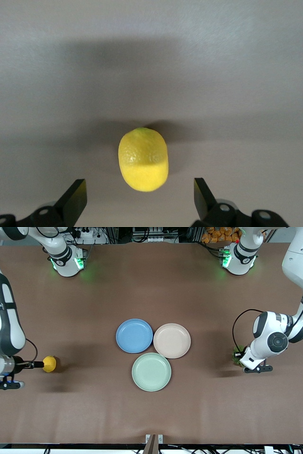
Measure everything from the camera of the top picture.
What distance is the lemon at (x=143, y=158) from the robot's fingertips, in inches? 1.8
